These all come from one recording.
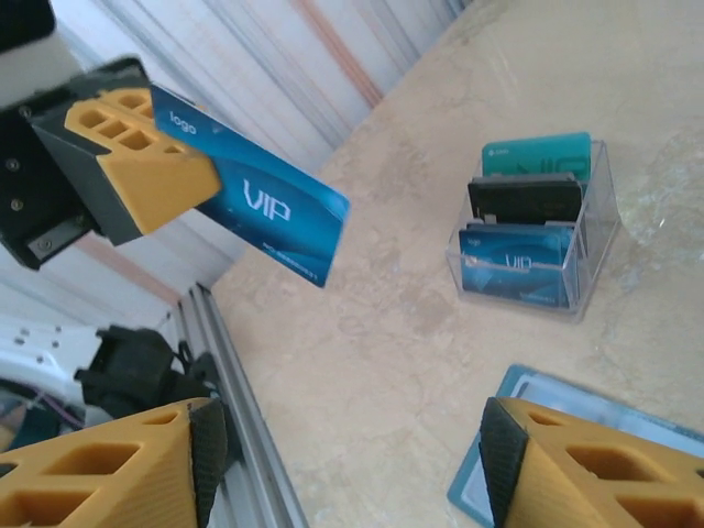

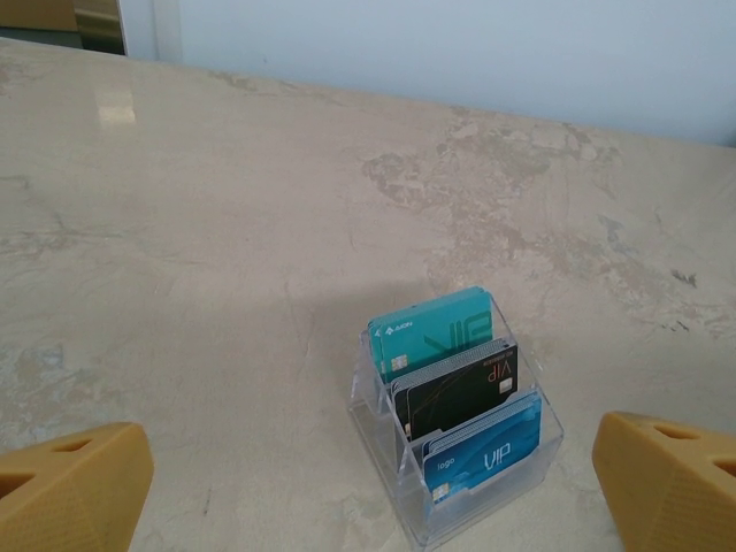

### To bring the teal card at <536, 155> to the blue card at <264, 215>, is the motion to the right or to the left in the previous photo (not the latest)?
Left

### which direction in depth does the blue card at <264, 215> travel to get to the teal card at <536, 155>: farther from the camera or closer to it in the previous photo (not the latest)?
Farther

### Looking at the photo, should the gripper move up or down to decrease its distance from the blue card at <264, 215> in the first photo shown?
Up

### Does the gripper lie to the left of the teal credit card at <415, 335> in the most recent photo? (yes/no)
Yes

